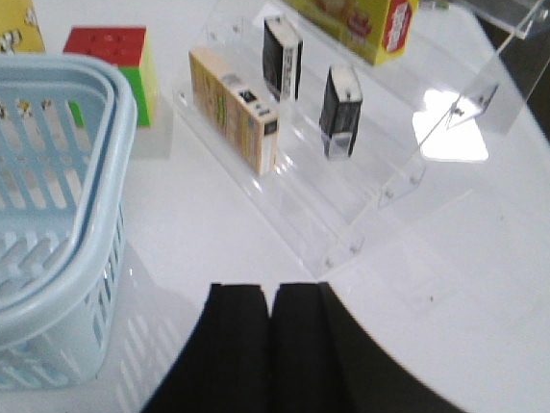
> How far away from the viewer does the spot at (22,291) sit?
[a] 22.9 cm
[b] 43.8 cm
a
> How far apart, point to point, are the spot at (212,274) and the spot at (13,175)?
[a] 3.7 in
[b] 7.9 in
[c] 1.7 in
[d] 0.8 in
b
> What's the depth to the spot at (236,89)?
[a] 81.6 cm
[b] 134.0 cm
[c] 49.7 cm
c
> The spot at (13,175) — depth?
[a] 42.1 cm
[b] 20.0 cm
a
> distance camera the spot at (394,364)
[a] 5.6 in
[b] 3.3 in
b
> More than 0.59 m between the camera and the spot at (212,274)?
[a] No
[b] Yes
a
